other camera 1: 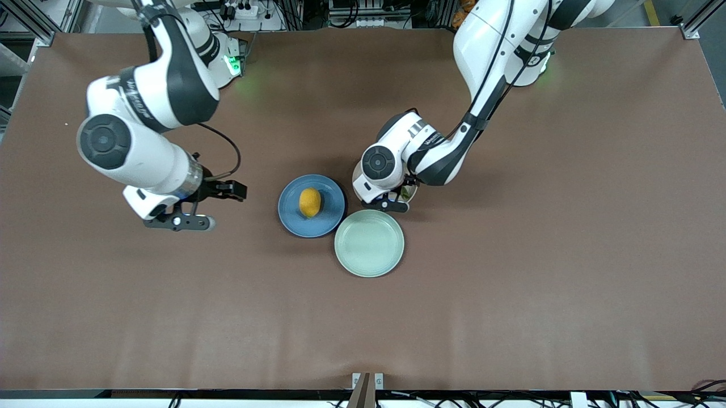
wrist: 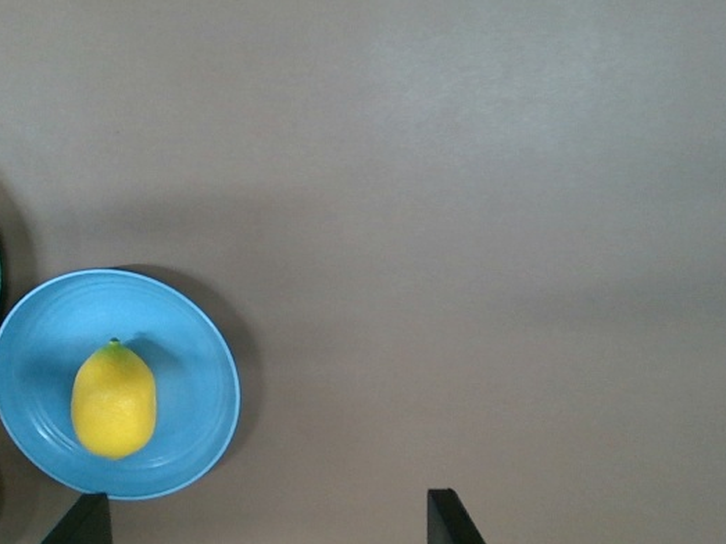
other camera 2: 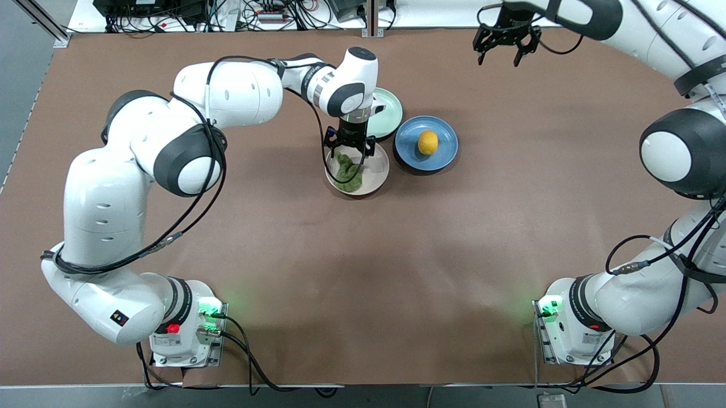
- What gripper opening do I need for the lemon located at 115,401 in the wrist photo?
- about 5.8 centimetres
